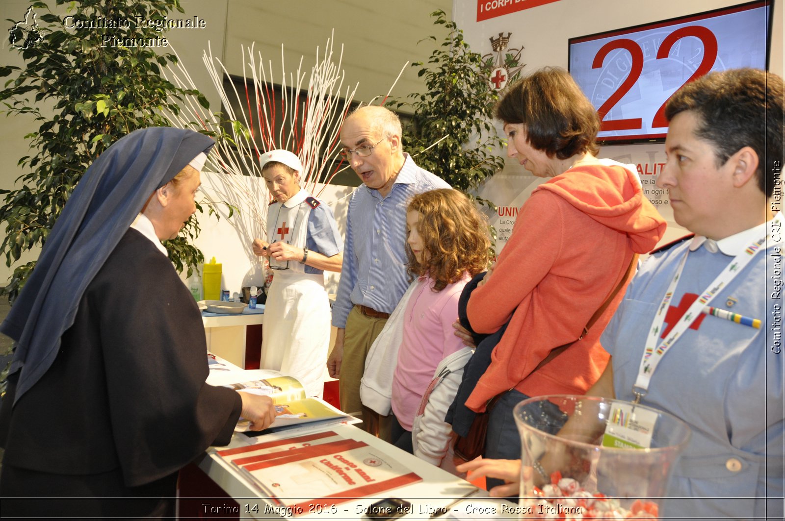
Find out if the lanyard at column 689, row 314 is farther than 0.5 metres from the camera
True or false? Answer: True.
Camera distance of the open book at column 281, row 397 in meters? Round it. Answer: 1.4
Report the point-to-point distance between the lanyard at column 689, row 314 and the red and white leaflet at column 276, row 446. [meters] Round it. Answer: 0.7
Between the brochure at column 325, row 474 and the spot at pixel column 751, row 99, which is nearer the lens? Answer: spot at pixel column 751, row 99
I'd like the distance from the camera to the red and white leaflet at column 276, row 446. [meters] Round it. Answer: 1.2
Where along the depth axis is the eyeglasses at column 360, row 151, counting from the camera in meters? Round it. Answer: 2.0
